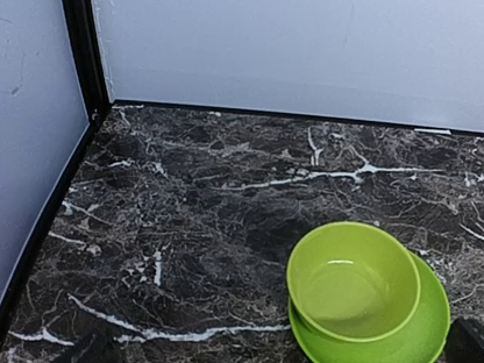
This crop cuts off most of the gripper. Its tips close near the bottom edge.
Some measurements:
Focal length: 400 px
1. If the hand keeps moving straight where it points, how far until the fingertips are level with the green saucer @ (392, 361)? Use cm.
13.2 cm
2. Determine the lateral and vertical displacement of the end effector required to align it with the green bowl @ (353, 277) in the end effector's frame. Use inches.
2.6 in right and 6.7 in down
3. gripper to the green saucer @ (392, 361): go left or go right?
Right
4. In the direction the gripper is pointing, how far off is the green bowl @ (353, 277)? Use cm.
20.5 cm
